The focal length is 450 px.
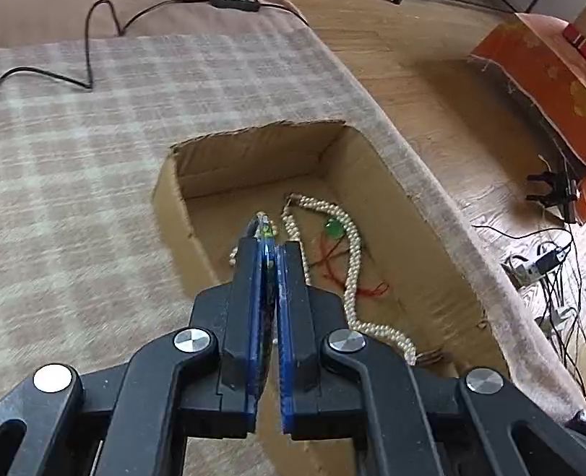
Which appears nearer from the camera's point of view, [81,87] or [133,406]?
[133,406]

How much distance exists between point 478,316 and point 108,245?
27.1 cm

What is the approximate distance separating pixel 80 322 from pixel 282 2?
517mm

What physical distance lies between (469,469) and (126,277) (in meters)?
0.256

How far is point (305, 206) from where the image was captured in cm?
36.2

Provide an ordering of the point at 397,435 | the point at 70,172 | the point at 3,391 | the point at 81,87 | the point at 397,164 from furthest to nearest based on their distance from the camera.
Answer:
the point at 397,164, the point at 81,87, the point at 70,172, the point at 3,391, the point at 397,435

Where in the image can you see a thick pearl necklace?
[350,298]

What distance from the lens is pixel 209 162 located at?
306 millimetres

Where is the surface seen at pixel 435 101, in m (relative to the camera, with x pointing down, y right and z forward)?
(-0.408, 0.449, 1.291)

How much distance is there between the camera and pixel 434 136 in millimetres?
1178

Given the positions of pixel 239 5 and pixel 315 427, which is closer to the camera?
pixel 315 427

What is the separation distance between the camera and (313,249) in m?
0.351

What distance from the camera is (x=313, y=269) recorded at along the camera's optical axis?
343mm

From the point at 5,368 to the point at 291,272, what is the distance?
0.210m

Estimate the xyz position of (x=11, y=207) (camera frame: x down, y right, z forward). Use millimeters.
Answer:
(-12, -193, 264)

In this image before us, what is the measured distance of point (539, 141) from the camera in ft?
4.838

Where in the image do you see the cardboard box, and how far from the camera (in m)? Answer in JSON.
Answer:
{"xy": [438, 255], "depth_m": 0.334}

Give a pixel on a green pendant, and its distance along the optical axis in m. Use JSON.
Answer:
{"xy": [337, 230], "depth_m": 0.365}

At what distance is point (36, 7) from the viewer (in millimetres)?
361

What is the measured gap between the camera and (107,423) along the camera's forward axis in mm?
71
